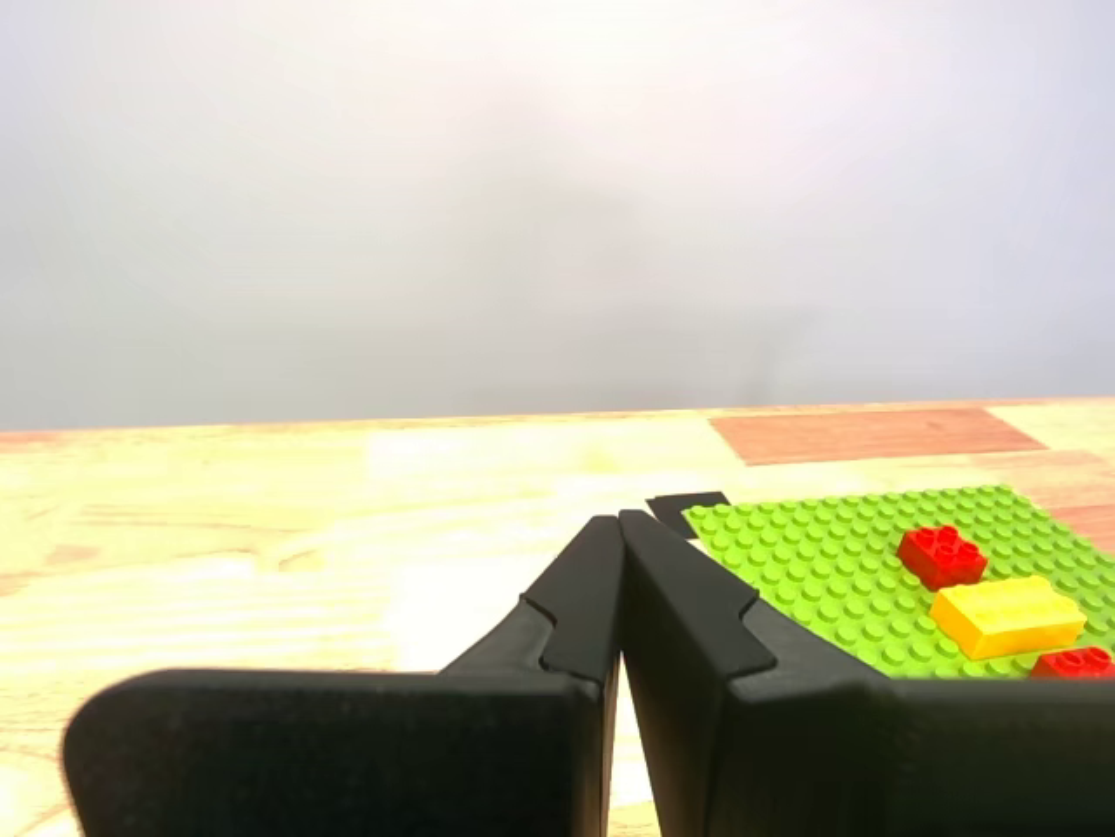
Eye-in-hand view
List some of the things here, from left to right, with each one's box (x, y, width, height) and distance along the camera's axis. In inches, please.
1. green building baseplate: [686, 487, 429, 191], 15.5 in
2. red toy brick: [897, 527, 91, 64], 15.0 in
3. yellow toy brick: [930, 575, 155, 84], 13.3 in
4. red toy brick: [1030, 647, 85, 31], 12.3 in

